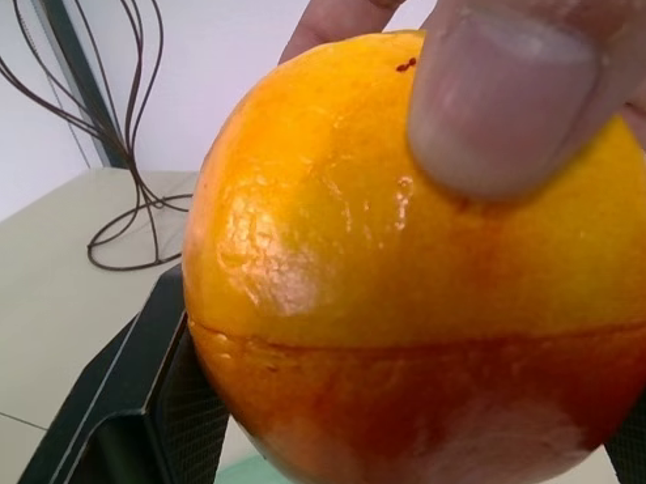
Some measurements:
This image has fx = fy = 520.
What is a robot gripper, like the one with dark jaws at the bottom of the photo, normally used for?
Grasping and holding objects
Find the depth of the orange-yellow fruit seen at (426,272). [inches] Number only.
2.1
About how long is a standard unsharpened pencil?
A standard unsharpened pencil is about 19 centimetres long.
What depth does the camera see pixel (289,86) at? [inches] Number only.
2.5
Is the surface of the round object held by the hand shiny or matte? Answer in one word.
Shiny
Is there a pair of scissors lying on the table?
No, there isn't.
